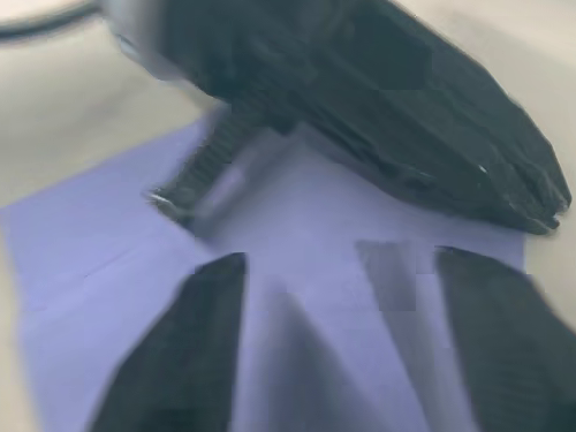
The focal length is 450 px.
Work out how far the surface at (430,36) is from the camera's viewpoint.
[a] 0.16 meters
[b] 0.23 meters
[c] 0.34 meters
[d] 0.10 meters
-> d
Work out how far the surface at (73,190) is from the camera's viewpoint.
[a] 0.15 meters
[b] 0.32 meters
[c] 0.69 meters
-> a
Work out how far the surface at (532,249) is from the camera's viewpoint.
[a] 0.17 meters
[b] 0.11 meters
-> b
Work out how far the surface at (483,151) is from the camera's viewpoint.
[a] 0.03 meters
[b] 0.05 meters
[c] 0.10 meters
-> c
